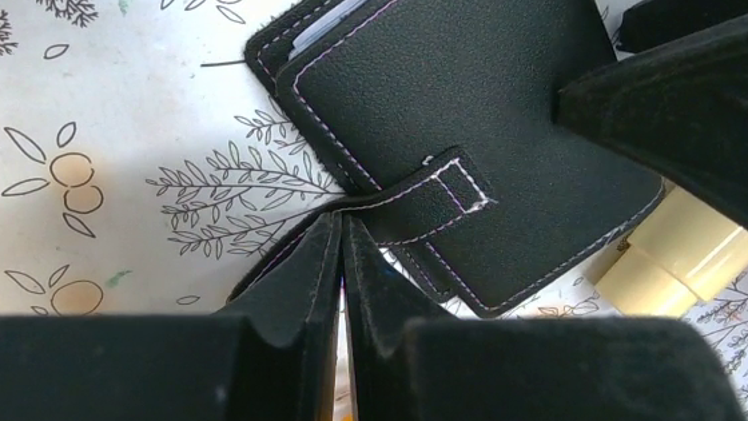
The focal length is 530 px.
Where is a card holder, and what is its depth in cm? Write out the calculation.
Location: (424, 96)
Endpoints: (340, 183), (604, 31)
Apparent span = √((604 - 340)² + (183 - 31)²) = 305 px
Actual span ≈ 7.8 cm
Distance from the camera = focal length · actual span / apparent span = 530 · 7.8 / 305 = 13.6 cm
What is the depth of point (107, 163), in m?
0.128
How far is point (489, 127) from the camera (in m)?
0.132
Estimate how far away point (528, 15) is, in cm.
12.4
